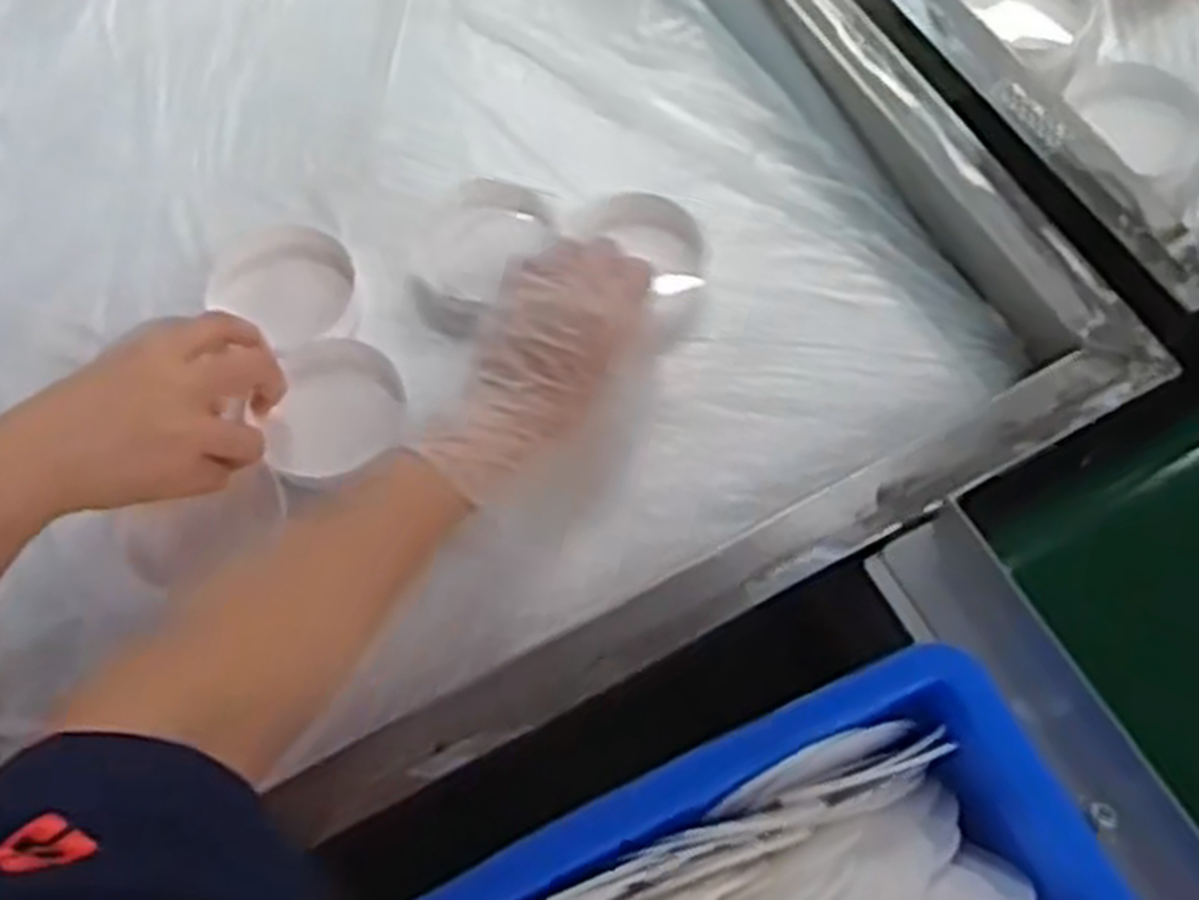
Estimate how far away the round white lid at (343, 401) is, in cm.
58.7
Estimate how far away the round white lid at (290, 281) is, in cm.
62.1
